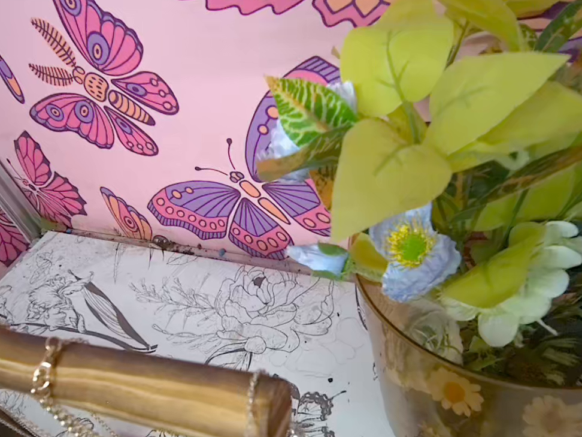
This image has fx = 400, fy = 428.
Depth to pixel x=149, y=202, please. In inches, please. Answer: 21.3
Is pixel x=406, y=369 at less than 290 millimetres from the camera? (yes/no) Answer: Yes
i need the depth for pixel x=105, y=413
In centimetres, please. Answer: 10.4
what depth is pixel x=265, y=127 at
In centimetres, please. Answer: 40.0
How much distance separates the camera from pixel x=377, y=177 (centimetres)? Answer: 11.5
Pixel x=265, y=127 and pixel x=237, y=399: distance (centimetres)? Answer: 33.3
